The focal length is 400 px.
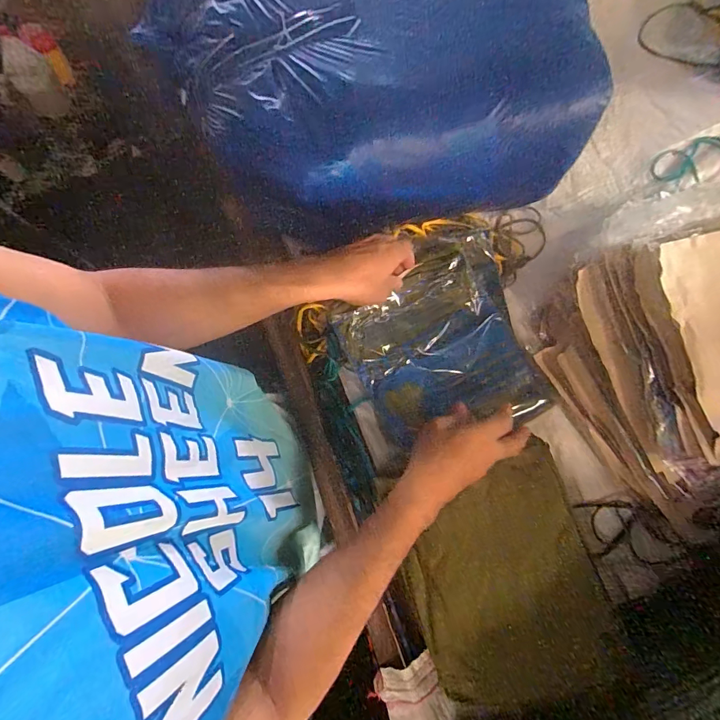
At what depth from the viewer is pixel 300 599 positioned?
38.1cm

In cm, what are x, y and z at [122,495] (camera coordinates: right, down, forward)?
(-13.9, 7.9, 23.3)

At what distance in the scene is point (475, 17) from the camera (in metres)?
0.428

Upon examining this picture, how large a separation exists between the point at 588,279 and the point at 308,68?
394 millimetres

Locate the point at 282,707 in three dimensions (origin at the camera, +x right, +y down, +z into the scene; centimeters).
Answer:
(-6.4, 29.1, 33.3)

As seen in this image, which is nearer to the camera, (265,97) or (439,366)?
(265,97)

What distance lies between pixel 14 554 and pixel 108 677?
7.3 cm

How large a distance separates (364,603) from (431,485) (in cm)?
12.7

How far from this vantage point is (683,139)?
643 mm

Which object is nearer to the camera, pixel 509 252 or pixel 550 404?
pixel 550 404

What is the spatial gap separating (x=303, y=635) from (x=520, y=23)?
2.142 ft

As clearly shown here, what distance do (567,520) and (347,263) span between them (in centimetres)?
39.0

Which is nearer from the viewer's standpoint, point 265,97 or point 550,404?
point 265,97

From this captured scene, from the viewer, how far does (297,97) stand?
1.355ft

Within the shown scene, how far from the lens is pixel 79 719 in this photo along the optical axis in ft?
0.558

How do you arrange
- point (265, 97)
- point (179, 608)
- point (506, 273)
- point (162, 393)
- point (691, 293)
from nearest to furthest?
point (179, 608) < point (162, 393) < point (265, 97) < point (691, 293) < point (506, 273)

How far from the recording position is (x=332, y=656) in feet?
1.192

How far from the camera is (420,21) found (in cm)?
42.7

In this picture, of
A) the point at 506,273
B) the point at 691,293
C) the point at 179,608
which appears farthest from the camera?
the point at 506,273

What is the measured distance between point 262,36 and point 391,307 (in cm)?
32.8

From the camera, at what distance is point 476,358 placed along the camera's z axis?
1.785 feet

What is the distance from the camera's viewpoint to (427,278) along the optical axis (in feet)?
1.793

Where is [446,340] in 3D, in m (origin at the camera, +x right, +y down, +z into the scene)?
(0.117, -0.026, 0.539)
